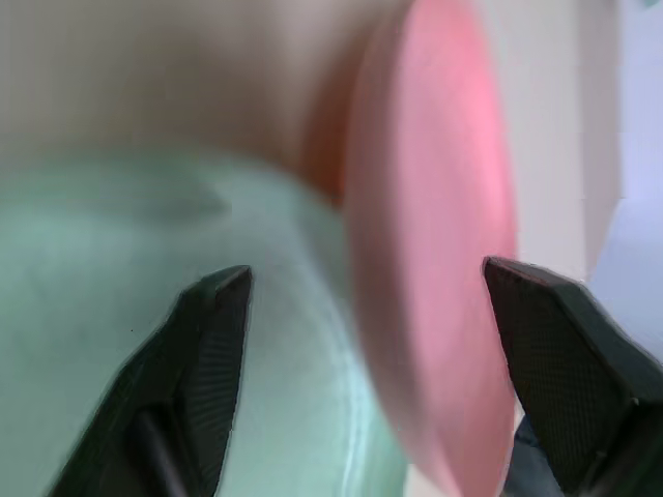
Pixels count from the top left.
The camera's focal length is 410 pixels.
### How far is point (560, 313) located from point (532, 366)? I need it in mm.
Approximately 16 mm

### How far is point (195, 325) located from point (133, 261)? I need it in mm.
Approximately 52 mm

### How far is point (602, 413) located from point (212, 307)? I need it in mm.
Approximately 66 mm

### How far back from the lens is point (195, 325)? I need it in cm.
Approximately 6.9 cm

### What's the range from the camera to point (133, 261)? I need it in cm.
Approximately 11.0 cm

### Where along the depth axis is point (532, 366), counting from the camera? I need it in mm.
Approximately 81 mm

